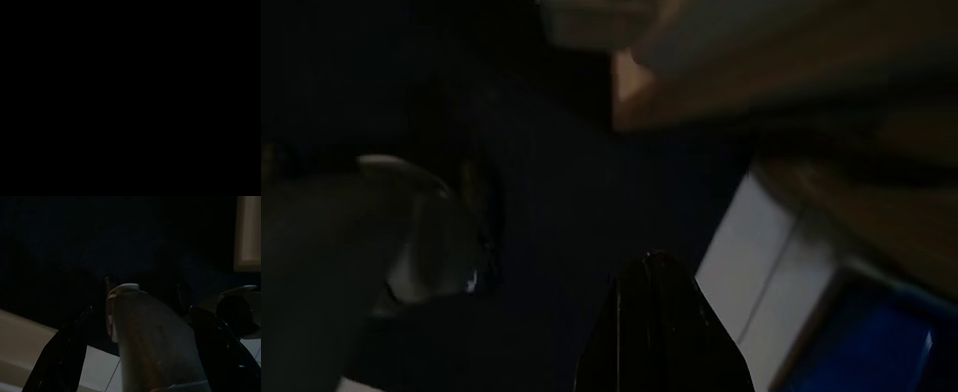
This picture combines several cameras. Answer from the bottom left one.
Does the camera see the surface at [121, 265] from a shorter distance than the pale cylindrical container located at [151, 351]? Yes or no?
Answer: no
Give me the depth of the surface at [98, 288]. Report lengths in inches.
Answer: 24.6
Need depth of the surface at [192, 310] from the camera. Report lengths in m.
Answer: 0.104
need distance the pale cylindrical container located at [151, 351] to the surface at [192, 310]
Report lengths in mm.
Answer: 40
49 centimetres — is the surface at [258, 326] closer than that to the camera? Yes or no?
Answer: yes
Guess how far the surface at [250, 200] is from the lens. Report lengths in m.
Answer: 0.631
